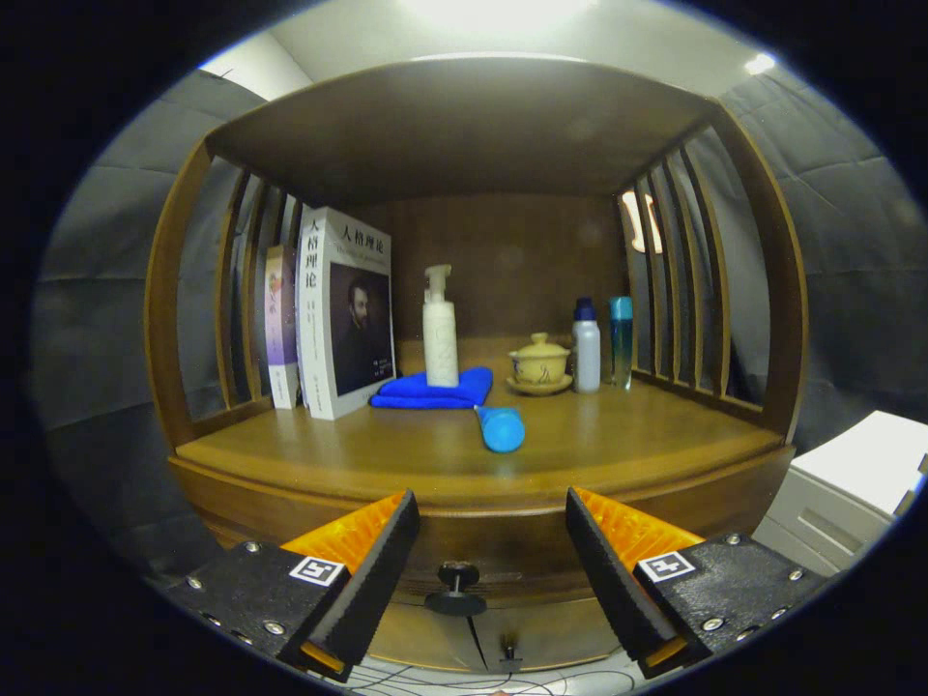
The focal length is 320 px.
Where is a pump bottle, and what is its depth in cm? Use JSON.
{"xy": [440, 329], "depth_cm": 40.5}
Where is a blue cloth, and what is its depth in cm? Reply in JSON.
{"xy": [431, 390], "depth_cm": 36.5}
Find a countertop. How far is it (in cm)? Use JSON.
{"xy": [400, 454], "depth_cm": 22.6}
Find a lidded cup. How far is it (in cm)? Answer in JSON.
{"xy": [539, 364], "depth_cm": 38.7}
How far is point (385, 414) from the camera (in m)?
0.337
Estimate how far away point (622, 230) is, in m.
0.463
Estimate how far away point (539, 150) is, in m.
0.319
